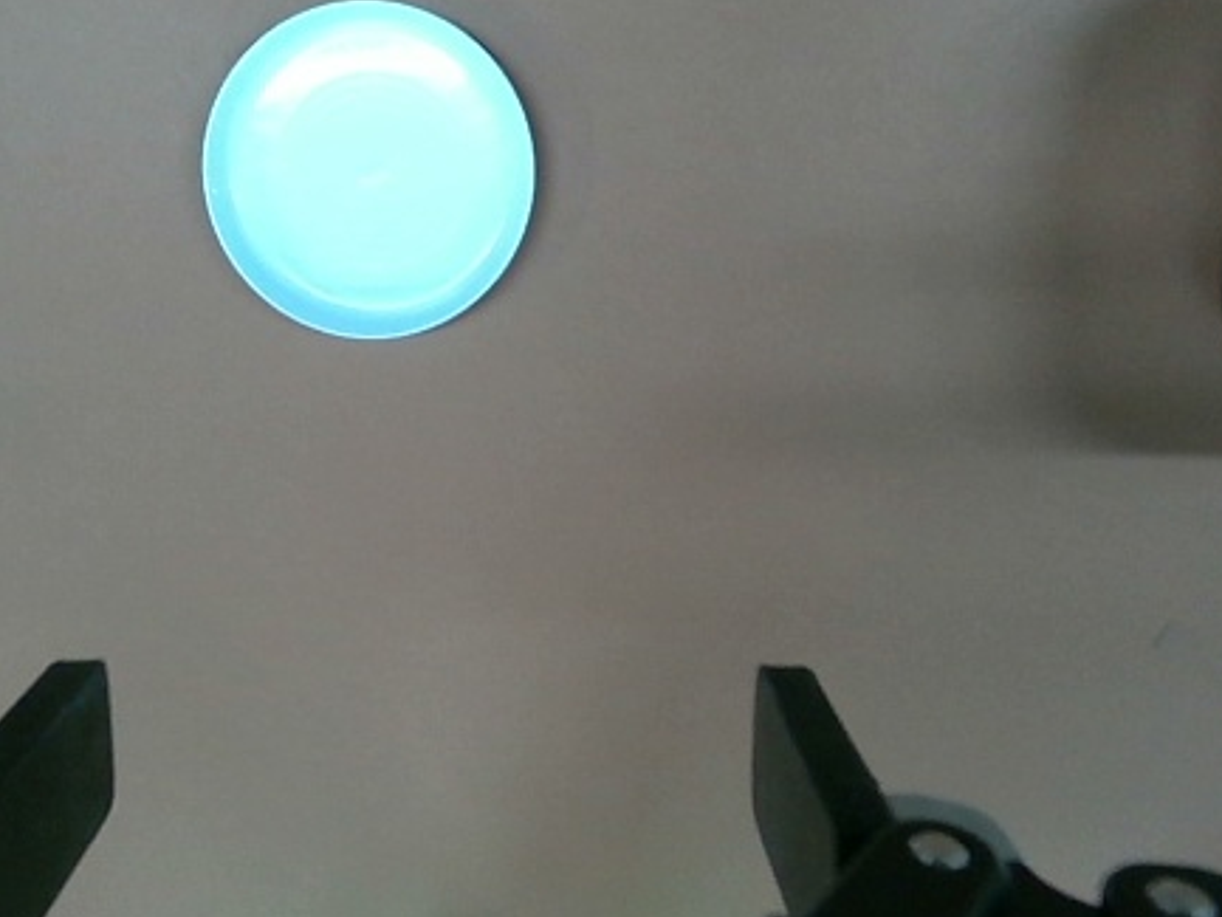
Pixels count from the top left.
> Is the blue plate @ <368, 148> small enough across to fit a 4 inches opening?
No.
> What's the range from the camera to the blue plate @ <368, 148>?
Approximately 61.4 centimeters.
